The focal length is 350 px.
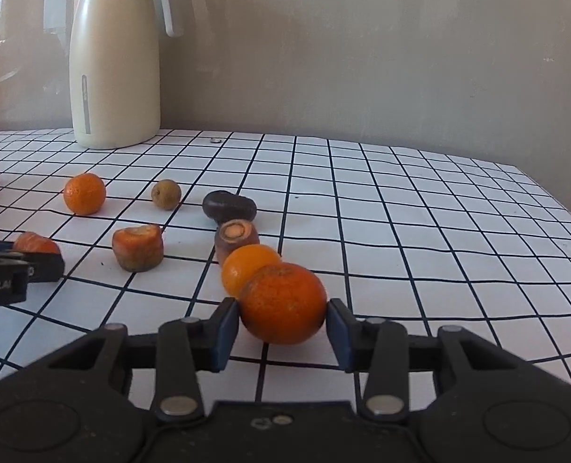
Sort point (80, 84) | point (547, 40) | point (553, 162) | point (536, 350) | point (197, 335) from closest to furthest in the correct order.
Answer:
point (197, 335), point (536, 350), point (80, 84), point (547, 40), point (553, 162)

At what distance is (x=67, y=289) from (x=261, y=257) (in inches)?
5.31

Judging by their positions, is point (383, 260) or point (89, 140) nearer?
point (383, 260)

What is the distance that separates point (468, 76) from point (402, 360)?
1.800 feet

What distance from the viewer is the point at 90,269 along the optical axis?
221mm

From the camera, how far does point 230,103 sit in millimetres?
520

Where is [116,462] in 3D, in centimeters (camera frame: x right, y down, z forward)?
(-2.5, 3.5, 4.0)

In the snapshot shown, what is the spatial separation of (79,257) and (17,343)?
0.091 metres

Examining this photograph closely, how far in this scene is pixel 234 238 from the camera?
0.729 feet

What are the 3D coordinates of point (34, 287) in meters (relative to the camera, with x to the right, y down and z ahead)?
(-0.174, 0.040, 0.196)

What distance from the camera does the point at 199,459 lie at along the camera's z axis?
4.5 centimetres

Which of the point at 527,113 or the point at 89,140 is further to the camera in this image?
the point at 527,113

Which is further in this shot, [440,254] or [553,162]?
[553,162]

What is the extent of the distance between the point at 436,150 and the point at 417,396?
0.479 metres

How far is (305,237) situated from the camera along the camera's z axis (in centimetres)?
27.9

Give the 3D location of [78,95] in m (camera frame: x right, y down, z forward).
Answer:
(-0.279, -0.182, 0.386)

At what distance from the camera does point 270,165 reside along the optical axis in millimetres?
409

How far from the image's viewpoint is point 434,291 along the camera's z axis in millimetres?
229

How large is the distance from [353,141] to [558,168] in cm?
42.0

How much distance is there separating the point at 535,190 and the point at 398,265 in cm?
35.2

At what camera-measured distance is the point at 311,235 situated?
28.2 centimetres

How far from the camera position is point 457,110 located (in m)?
0.496

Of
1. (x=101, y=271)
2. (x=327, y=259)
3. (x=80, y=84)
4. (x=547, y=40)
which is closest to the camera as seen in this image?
(x=101, y=271)
